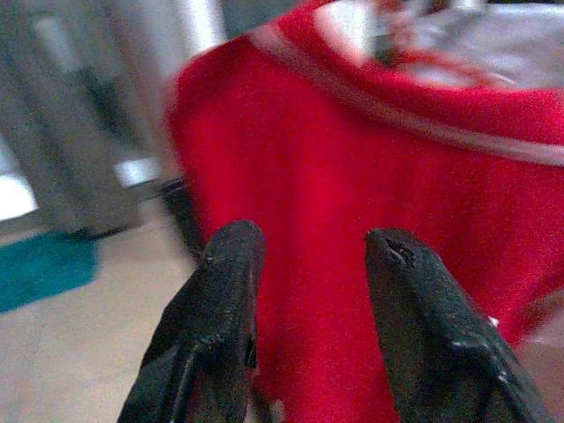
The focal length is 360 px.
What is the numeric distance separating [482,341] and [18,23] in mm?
1116

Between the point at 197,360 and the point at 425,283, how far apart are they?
0.04 meters

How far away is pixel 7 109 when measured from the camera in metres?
0.92

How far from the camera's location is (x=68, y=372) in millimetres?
841

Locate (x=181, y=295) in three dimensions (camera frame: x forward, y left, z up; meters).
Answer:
(0.068, 0.020, -0.017)

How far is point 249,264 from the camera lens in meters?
0.07

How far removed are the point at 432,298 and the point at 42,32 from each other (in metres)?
1.10

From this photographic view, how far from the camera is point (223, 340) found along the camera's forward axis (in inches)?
2.33

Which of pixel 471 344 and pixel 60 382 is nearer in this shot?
pixel 471 344

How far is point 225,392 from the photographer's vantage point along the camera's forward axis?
64 millimetres

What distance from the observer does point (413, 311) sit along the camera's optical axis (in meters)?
0.07

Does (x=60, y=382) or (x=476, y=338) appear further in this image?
(x=60, y=382)

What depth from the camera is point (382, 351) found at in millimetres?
82

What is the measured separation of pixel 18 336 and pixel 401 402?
1.10 metres

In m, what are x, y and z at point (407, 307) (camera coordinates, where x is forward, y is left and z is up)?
(0.070, -0.024, -0.019)

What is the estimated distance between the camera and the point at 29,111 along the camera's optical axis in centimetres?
92.9

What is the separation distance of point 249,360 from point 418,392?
1.29 inches

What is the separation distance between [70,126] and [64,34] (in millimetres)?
227

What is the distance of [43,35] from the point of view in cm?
86.6

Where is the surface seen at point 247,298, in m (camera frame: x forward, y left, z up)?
(0.070, 0.008, -0.017)
